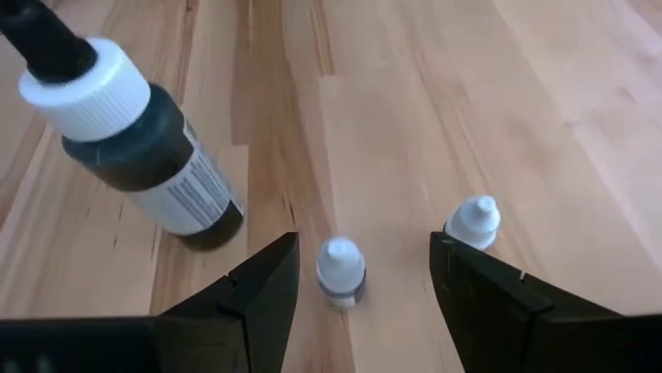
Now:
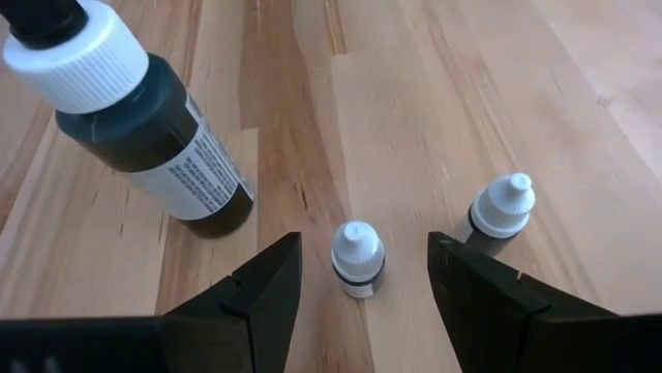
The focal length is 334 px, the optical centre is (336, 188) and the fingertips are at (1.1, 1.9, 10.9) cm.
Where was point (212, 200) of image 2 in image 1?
[205, 216]
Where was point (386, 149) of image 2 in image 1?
[370, 167]
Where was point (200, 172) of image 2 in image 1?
[194, 190]
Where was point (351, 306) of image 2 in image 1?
[334, 316]
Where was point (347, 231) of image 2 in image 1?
[332, 244]
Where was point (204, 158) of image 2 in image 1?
[199, 177]
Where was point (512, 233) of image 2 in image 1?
[481, 249]
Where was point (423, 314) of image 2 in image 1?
[403, 323]
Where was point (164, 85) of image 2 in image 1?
[164, 113]
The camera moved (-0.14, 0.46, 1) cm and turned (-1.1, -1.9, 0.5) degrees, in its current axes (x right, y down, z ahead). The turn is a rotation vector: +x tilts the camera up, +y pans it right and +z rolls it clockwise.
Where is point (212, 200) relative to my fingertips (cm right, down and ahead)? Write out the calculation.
Same point in image 1: (205, 216)
Lens distortion: small
Corrected for the turn = (205, 216) rotated by (1.1, 1.9, -0.5) degrees = (218, 210)
Disparity in y = 210 - 200 = 10 px
Pixels from centre = 210 - 188 = 22 px
Depth = (focal length * move down - pixels from centre * move ahead) / disparity = (334 * 0.46 - 22 * 1) / 10 = (153.64 - 22) / 10 = 131.64 / 10 = 13.2 cm
Right of the camera = (x - centre x) * depth / focal length = (212 - 336) * 13.2 / 334 = -4.9 cm
Down from the camera = (y - centre y) * depth / focal length = (200 - 188) * 13.2 / 334 = 0.5 cm
Offset = (right, down, depth) - fingertips = (-4.9, 0.5, 13.2) - (1.1, 1.9, 10.9) = (-6.0, -1.4, 2.3) cm
Is that point where the fingertips would close? no
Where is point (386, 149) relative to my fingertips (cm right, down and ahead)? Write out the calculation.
Same point in image 1: (370, 167)
Lens distortion: small
Corrected for the turn = (370, 167) rotated by (1.1, 1.9, -0.5) degrees = (381, 160)
Disparity in y = 160 - 149 = 11 px
Pixels from centre = 160 - 188 = -28 px
Depth = (focal length * move down - pixels from centre * move ahead) / disparity = (334 * 0.46 - (-28) * 1) / 11 = (153.64 - (-28)) / 11 = 181.64 / 11 = 16.5 cm
Right of the camera = (x - centre x) * depth / focal length = (386 - 336) * 16.5 / 334 = 2.5 cm
Down from the camera = (y - centre y) * depth / focal length = (149 - 188) * 16.5 / 334 = -1.9 cm
Offset = (right, down, depth) - fingertips = (2.5, -1.9, 16.5) - (1.1, 1.9, 10.9) = (1.4, -3.8, 5.6) cm
Is that point where the fingertips would close? no
